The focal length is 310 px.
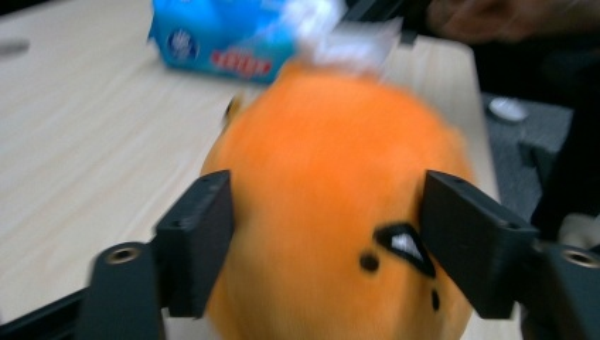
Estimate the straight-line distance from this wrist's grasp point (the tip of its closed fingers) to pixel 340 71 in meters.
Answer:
0.053

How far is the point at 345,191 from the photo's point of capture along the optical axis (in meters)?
0.089

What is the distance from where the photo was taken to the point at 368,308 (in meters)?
0.080

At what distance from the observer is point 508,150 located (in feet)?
4.244

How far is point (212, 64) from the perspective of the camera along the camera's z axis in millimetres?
303

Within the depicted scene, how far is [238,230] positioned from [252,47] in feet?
0.759

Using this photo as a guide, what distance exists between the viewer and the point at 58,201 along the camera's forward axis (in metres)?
0.200

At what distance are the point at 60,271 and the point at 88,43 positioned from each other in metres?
0.314

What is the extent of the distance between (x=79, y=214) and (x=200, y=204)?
0.554 ft

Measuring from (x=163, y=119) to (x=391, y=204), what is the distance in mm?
236

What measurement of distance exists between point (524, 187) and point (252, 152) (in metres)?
1.355

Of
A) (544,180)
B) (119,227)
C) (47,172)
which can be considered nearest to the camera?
(119,227)

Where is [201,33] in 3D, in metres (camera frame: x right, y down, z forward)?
(-0.092, -0.128, 0.287)

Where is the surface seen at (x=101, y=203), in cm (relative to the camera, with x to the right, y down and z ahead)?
(-13.1, 2.2, 20.1)

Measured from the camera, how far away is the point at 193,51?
0.982ft

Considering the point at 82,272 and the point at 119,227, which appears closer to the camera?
the point at 82,272

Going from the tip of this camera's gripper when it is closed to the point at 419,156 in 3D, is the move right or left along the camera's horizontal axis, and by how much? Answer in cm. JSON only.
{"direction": "right", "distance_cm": 2.9}

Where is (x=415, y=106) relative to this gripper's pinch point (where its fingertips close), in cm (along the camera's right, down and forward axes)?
(3.3, -3.1, 0.1)

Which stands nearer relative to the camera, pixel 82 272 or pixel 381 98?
pixel 381 98

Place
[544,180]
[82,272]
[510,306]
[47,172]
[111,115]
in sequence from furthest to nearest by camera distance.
[544,180], [111,115], [47,172], [82,272], [510,306]

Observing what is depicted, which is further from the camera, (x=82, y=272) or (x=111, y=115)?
(x=111, y=115)

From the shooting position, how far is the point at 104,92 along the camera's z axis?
0.959ft

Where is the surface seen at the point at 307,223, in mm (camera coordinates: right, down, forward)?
(2, 15, 86)

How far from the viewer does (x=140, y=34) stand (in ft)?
1.278

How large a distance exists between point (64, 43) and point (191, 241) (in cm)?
43.0

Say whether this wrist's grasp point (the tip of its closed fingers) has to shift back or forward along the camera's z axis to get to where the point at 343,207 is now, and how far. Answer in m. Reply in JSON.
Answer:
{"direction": "back", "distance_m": 0.026}

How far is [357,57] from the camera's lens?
128mm
